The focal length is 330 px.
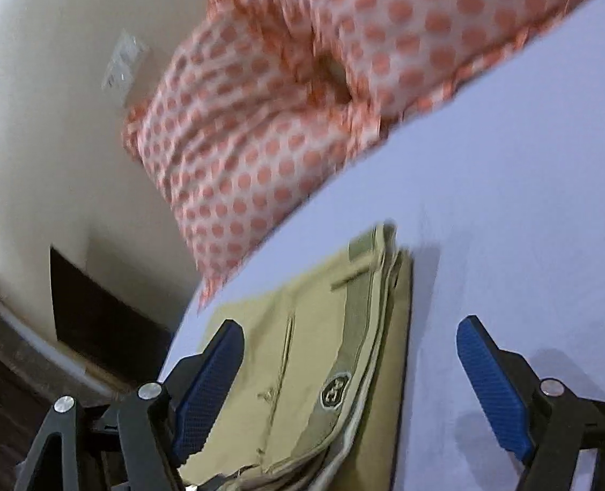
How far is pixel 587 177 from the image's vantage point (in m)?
0.124

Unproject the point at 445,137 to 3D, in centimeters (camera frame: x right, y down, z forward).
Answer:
(13.2, -10.2, 27.7)

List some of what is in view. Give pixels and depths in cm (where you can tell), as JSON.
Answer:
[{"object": "cream wall", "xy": [56, 47]}, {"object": "dark rectangular panel", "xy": [98, 310], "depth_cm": 102.2}, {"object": "pale lavender sheet", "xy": [592, 187], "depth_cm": 11.8}, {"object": "white switch plate", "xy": [124, 59], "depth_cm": 56.5}]

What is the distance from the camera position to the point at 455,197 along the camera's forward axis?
216mm

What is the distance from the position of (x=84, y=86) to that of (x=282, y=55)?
0.545m

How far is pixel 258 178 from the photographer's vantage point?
19.87 inches

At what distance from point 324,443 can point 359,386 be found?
3.3 cm

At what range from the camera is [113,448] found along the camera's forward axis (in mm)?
65

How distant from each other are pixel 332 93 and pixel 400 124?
0.187m

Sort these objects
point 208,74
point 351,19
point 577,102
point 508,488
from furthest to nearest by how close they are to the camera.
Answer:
1. point 208,74
2. point 351,19
3. point 577,102
4. point 508,488

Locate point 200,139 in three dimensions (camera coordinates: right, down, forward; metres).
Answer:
(-0.185, -0.185, 0.548)

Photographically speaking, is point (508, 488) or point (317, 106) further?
point (317, 106)

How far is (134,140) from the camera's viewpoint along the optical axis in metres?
0.695

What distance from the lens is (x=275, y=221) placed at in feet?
1.713

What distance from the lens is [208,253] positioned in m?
0.607

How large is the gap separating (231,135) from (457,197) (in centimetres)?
42.0

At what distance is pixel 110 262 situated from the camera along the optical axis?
3.624ft

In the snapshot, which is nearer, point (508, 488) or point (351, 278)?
point (508, 488)
